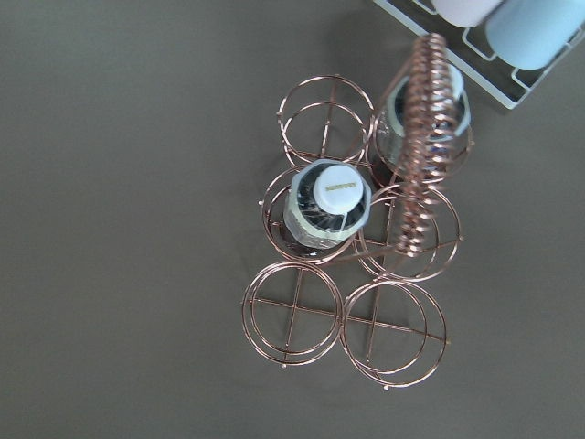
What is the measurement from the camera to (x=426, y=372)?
468 mm

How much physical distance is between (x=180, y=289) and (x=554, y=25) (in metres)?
0.459

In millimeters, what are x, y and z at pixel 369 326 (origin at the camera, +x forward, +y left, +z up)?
(479, -86, -118)

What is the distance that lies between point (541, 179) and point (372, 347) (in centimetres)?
28.3

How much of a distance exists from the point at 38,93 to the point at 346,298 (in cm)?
46.3

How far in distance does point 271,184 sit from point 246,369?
213mm

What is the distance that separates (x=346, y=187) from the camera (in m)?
0.327

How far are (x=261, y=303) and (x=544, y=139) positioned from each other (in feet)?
1.286

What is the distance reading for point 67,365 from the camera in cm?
47.7

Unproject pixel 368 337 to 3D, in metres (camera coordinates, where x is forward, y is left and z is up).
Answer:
(0.477, -0.085, -0.129)

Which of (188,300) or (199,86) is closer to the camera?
(188,300)

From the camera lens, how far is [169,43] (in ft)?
1.806

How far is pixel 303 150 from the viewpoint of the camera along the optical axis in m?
0.520

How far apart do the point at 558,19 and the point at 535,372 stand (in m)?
0.358

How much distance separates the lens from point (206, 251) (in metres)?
0.499

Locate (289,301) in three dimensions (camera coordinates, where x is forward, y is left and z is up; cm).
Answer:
(48.7, 0.4, -9.1)

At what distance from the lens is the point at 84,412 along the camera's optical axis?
468 millimetres

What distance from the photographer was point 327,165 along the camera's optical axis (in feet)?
1.113

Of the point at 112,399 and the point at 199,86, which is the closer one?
the point at 112,399

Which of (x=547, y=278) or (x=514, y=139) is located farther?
(x=514, y=139)

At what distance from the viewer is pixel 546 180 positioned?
505 millimetres
